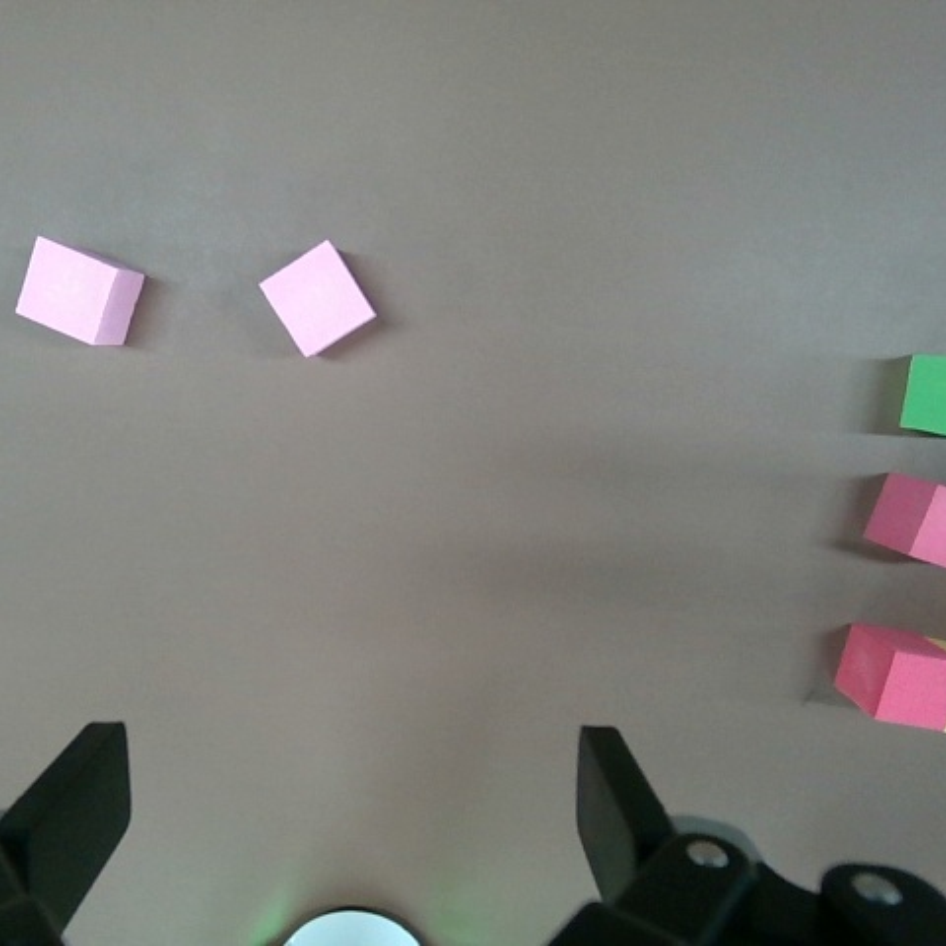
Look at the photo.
how far ahead of the gripper tips is the small pink block at (x=312, y=294) along its axis
(in mm) No need to be exact. Format: JSON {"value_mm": 410}
What's the image-vertical offset of the small pink block at (x=312, y=294) from the gripper's line in the wrist camera? (in mm) No need to be exact. Format: JSON Use signs: + is down. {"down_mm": -163}
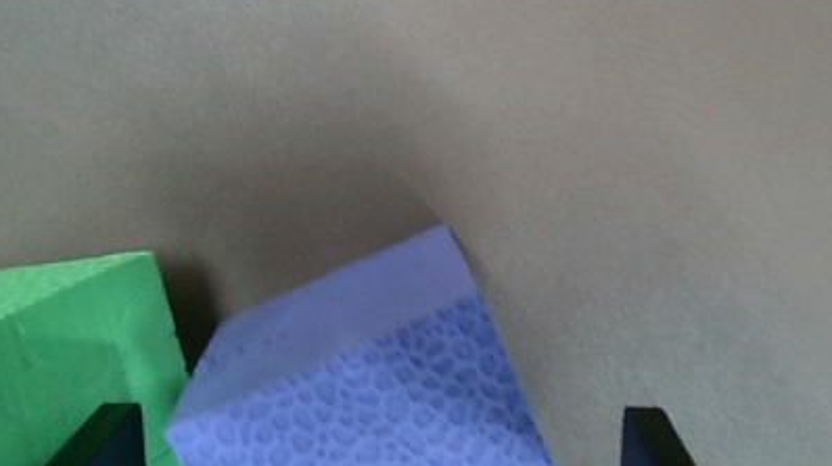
What's the image-vertical offset of the block at (x=354, y=439) from the gripper's line in the wrist camera? (in mm) No need to be exact. Format: JSON Count down as positive. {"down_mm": -13}
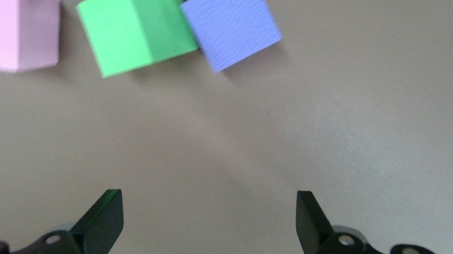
What's the image-vertical offset of the purple block at (x=20, y=18) from the gripper's line in the wrist camera? (in mm) No need to be exact. Format: JSON Count down as positive. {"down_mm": -117}
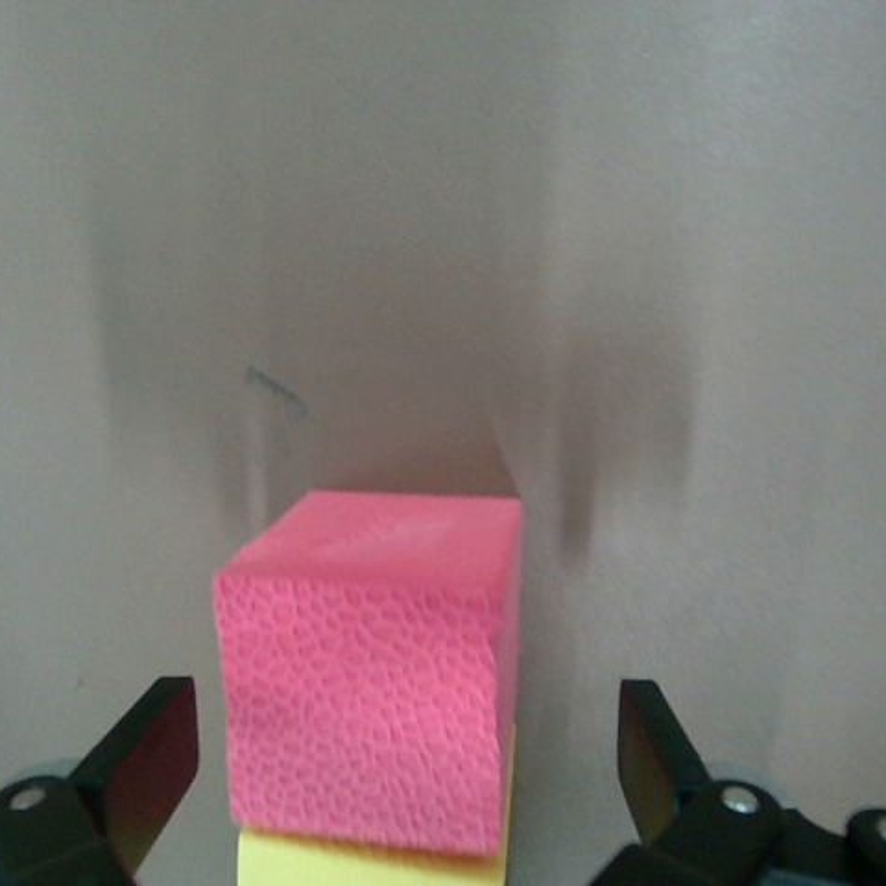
What's the image-vertical offset of the pink block at (x=370, y=613) from the gripper's line in the wrist camera? (in mm) No need to be exact. Format: JSON Count down as positive. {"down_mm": -32}
